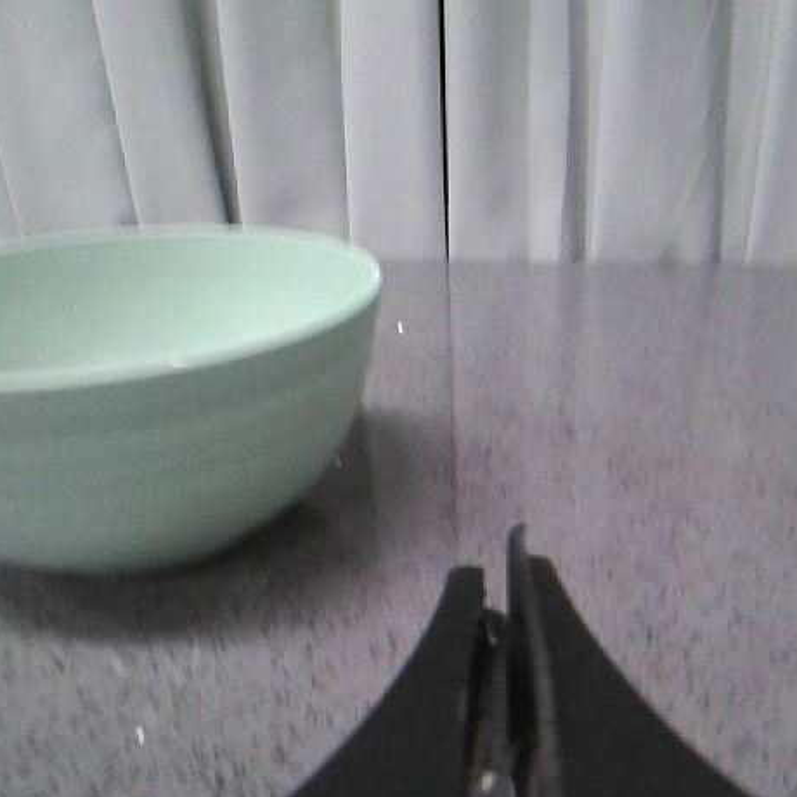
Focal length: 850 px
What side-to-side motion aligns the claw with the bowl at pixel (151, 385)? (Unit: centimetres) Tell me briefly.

Around 9.8 cm left.

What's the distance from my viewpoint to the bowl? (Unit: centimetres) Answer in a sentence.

It's roughly 24.0 cm from the lens.

